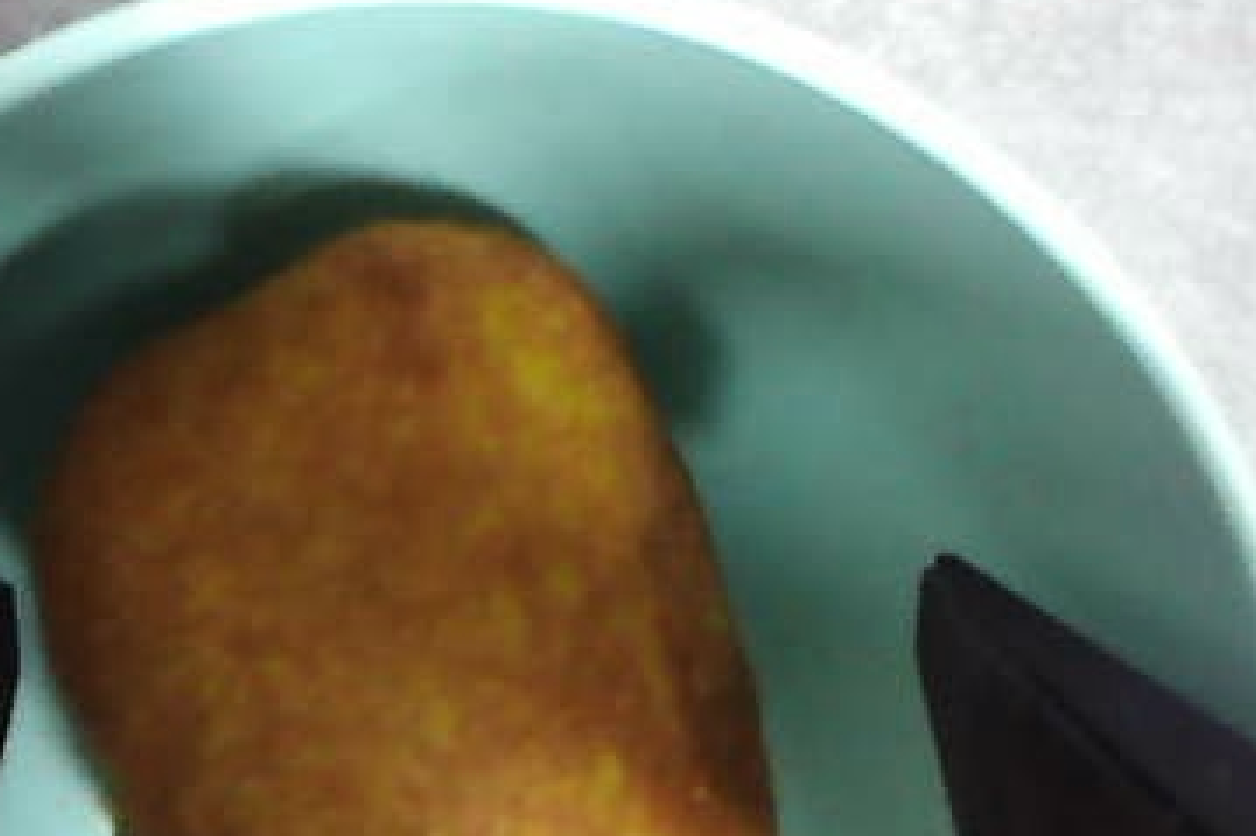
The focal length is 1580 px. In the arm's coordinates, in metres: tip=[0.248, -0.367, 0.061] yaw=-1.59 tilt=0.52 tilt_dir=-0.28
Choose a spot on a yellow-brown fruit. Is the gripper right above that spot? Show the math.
Yellow-brown fruit: at (404, 648)
Where the gripper would land: (487, 611)
Error right in the image ≈ -0.008 m
Error up in the image ≈ -0.002 m
Image right, in the arm's axes = (cos(yaw), sin(yaw)) = (cos(-1.59), sin(-1.59)) = (-0.019, -1.000)
Image up, in the arm's axes = (-sin(yaw), cos(yaw)) = (1.000, -0.019)
Move = error right * image right + error up * image up = -0.008 * (-0.019, -1.000) + (-0.002) * (1.000, -0.019) = (-0.002, 0.008) m
New position = tip + move = (0.248, -0.367) + (-0.002, 0.008) = (0.246, -0.359) m
Length of the move = sqrt((-0.002)^2 + 0.008^2) = 0.008 m
Lined up (within 0.02 m)? 0.008 < 0.02, so yes
